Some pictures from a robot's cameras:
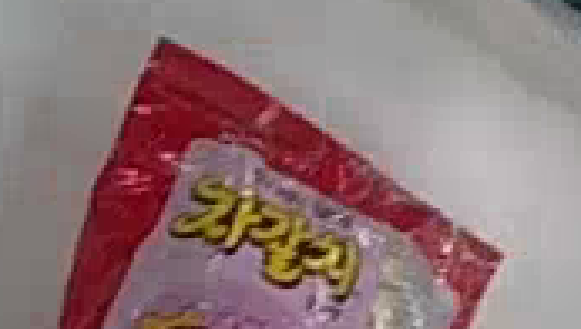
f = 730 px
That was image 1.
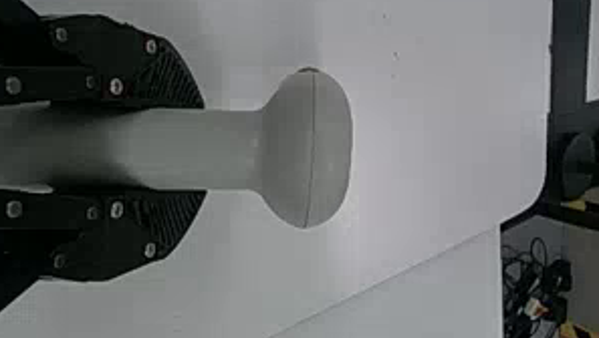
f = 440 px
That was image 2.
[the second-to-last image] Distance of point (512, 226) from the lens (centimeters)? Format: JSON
{"answer_cm": 41.2}
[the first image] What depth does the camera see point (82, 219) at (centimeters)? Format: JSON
{"answer_cm": 31.1}
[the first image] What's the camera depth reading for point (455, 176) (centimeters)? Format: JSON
{"answer_cm": 39.9}
